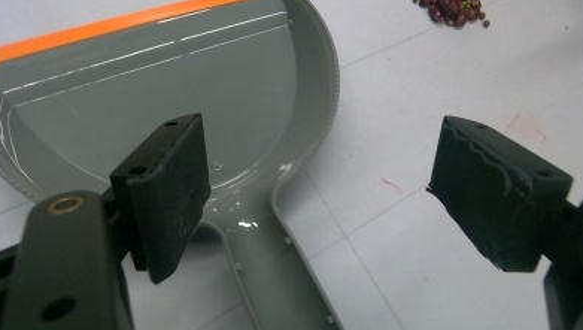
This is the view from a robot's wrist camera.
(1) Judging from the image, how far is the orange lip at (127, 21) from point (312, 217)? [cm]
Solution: about 16.5 cm
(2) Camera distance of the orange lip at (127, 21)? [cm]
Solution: about 20.2 cm
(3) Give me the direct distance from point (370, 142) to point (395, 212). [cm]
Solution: about 4.4 cm
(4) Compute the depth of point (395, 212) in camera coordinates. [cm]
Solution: about 17.7 cm
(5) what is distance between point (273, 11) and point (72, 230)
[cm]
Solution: about 19.7 cm
